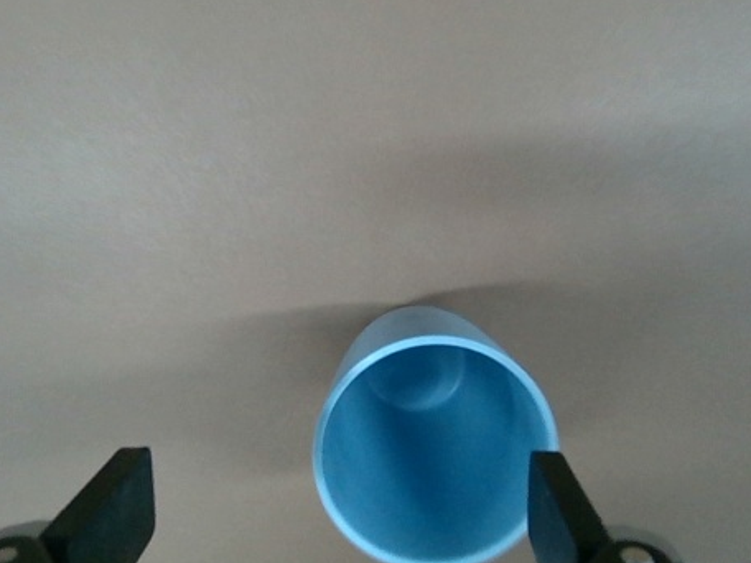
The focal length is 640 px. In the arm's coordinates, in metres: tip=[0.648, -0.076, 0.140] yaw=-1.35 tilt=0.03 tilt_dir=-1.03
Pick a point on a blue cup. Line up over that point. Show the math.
Blue cup: at (432, 422)
Going straight down, the gripper lands at: (345, 422)
Offset right in the image ≈ 0.036 m
Offset up in the image ≈ -0.026 m
Image right, in the arm's axes = (cos(yaw), sin(yaw)) = (cos(-1.35), sin(-1.35)) = (0.219, -0.976)
Image up, in the arm's axes = (-sin(yaw), cos(yaw)) = (0.976, 0.219)
Move = offset right × image right + offset up × image up = 0.036 × (0.219, -0.976) + (-0.026) × (0.976, 0.219) = (-0.017, -0.041) m
Target = tip + move = (0.648, -0.076) + (-0.017, -0.041) = (0.631, -0.117) m
Length of the move = √((-0.017)² + (-0.041)²) = 0.044 m
Lined up before the move (within 0.02 m)? 0.044 ≥ 0.02, so no
